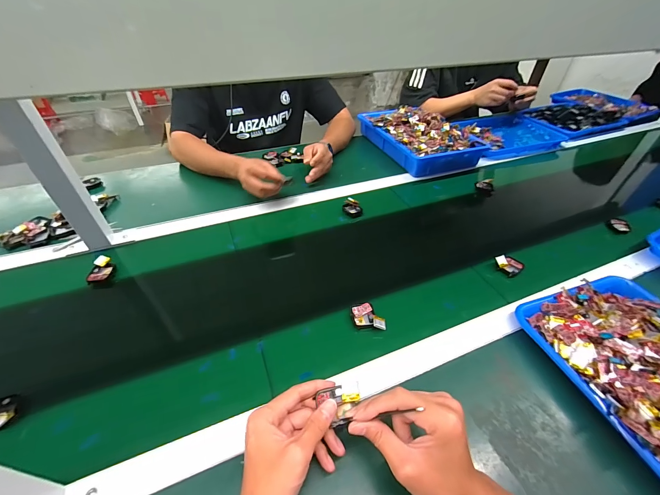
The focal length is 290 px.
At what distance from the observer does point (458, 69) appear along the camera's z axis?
44.61 inches

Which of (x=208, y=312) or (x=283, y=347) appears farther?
(x=208, y=312)

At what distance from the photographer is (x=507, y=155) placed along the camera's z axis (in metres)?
0.904

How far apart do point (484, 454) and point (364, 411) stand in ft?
0.573

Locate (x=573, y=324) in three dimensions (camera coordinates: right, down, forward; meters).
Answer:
(0.349, 0.110, 0.419)

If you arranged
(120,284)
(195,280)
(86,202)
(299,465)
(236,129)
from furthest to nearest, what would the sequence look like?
(236,129), (195,280), (120,284), (86,202), (299,465)

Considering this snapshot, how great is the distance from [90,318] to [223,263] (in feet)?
1.062

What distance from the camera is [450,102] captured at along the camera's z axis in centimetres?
107.0

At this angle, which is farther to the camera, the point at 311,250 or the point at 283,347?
the point at 311,250

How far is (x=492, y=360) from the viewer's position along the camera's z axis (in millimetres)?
406

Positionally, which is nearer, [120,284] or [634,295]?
[634,295]

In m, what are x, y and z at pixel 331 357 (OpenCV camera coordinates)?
(0.002, 0.156, 0.416)

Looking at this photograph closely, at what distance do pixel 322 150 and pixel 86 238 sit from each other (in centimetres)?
51.7

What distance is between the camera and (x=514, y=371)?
0.403 meters

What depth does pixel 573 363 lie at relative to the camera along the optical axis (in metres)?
0.388

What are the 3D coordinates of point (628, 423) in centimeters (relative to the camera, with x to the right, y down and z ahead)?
(33.7, 19.9, 33.0)

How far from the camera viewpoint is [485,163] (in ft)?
2.807

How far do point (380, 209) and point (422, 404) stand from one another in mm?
490

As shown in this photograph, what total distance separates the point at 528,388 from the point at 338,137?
0.758 meters

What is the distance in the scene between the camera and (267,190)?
0.648 m

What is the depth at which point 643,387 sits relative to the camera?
1.116 ft

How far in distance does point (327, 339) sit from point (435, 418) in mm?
200

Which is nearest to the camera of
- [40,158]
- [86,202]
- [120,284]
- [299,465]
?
[299,465]
